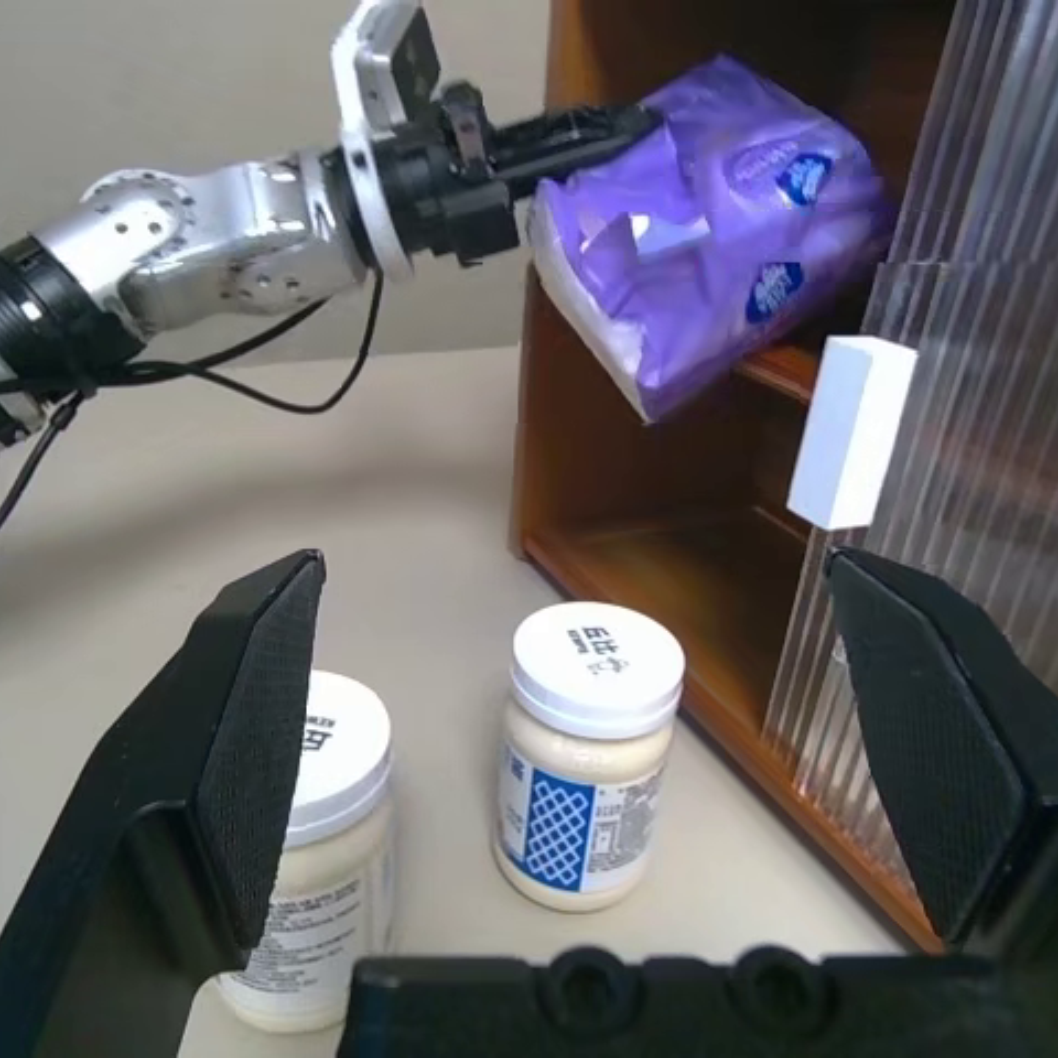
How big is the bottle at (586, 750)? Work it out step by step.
Actual span ≈ 10.2 cm
Endpoints: (567, 911), (605, 605)
Span in the image = sqrt((605 - 567)^2 + (911 - 605)^2) = 308 px
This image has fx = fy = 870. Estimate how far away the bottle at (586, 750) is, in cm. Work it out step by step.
Depth = focal length * actual span / span in the image = 870 * 10.2 / 308 = 28.8 cm
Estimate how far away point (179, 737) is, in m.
0.072
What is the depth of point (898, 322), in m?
0.252
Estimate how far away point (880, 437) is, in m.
0.254
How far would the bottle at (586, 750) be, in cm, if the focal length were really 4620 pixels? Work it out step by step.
Depth = focal length * actual span / span in the image = 4620 * 10.2 / 308 = 153.0 cm
